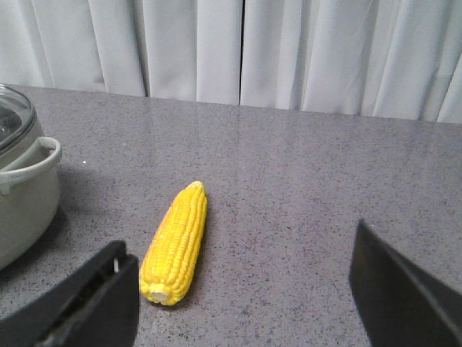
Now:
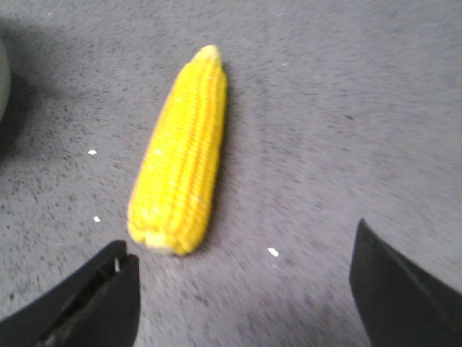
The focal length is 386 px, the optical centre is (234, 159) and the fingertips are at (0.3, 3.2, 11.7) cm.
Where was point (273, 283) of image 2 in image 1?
[234, 325]
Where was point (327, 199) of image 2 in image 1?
[272, 275]
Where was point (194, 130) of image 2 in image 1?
[186, 225]
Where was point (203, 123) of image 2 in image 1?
[192, 221]
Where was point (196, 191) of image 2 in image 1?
[185, 259]
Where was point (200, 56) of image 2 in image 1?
[191, 186]
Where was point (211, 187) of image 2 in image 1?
[195, 260]
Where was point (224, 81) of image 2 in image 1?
[206, 201]
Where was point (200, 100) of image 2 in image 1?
[190, 208]
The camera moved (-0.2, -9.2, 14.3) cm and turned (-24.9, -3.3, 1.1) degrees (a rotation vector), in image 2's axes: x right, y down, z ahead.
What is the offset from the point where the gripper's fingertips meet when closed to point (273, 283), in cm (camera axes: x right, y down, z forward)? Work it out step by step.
In image 1: (234, 325)
Lens distortion: small
Without the rotation = (234, 325) rotated by (24.9, 3.3, -1.1) degrees = (257, 148)
Shift in y = 148 - 283 = -135 px
Pixels from centre = 148 - 159 = -11 px
Depth = (focal length * move down - pixels from centre * move ahead) / shift = (386 * (-9.2) - (-11) * 14.3) / (-135) = (-3551.2 - (-157.3)) / (-135) = -3393.9 / (-135) = 25.1 cm
Right of the camera = (x - centre x) * depth / focal length = (273 - 234) * 25.1 / 386 = 2.5 cm
Down from the camera = (y - centre y) * depth / focal length = (283 - 159) * 25.1 / 386 = 8.1 cm
From the fingertips = (right, down, depth) - fingertips = (2.5, 8.1, 25.1) - (0.3, 3.2, 11.7) = (2.2, 4.9, 13.4) cm
Would closing now pinch that exact spot? no
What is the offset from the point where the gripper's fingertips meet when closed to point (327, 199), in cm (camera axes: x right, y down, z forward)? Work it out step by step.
In image 1: (272, 275)
Lens distortion: small
Without the rotation = (272, 275) rotated by (24.9, 3.3, -1.1) degrees = (294, 103)
Shift in y = 103 - 199 = -96 px
Pixels from centre = 103 - 159 = -56 px
Depth = (focal length * move down - pixels from centre * move ahead) / shift = (386 * (-9.2) - (-56) * 14.3) / (-96) = (-3551.2 - (-800.8)) / (-96) = -2750.4 / (-96) = 28.7 cm
Right of the camera = (x - centre x) * depth / focal length = (327 - 234) * 28.7 / 386 = 6.9 cm
Down from the camera = (y - centre y) * depth / focal length = (199 - 159) * 28.7 / 386 = 3.0 cm
From the fingertips = (right, down, depth) - fingertips = (6.9, 3.0, 28.7) - (0.3, 3.2, 11.7) = (6.6, -0.2, 17.0) cm
Would closing now pinch that exact spot? no
